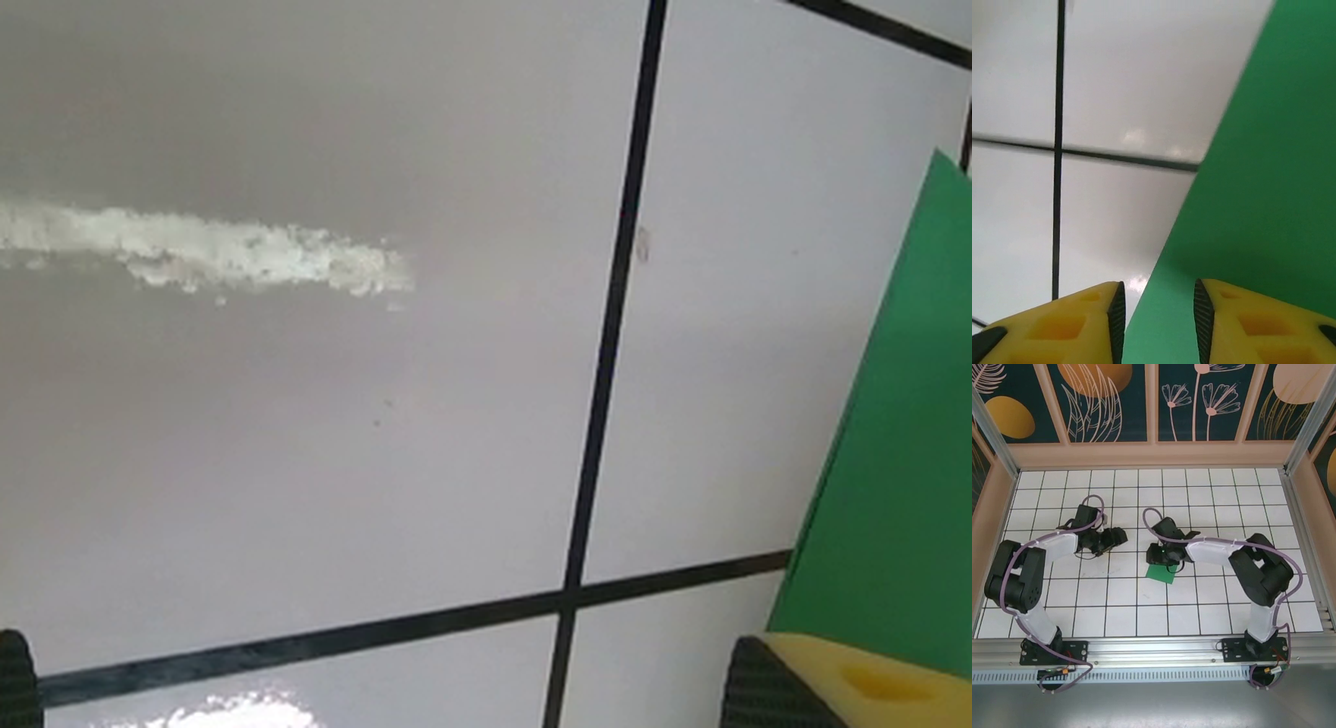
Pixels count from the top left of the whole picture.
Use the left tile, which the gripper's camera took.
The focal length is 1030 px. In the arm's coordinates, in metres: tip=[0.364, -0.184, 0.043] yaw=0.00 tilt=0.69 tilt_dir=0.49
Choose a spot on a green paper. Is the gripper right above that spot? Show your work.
Green paper: pixel (941, 431)
Going straight down, the gripper lands at: (205, 557)
Offset right in the image ≈ 0.175 m
Offset up in the image ≈ -0.013 m (measured in the arm's xy plane; from this camera angle, the point appears above the landing spot)
Image right, in the arm's axes = (cos(yaw), sin(yaw)) = (cos(0.00), sin(0.00)) = (1.000, 0.000)
Image up, in the arm's axes = (-sin(yaw), cos(yaw)) = (0.000, 1.000)
Move = offset right × image right + offset up × image up = 0.175 × (1.000, 0.000) + (-0.013) × (0.000, 1.000) = (0.175, -0.013) m
Goal = tip + move = (0.364, -0.184) + (0.175, -0.013) = (0.539, -0.197) m
Distance to move = √(0.175² + (-0.013)²) = 0.175 m
Lined up (within 0.02 m)? 0.175 ≥ 0.02, so no
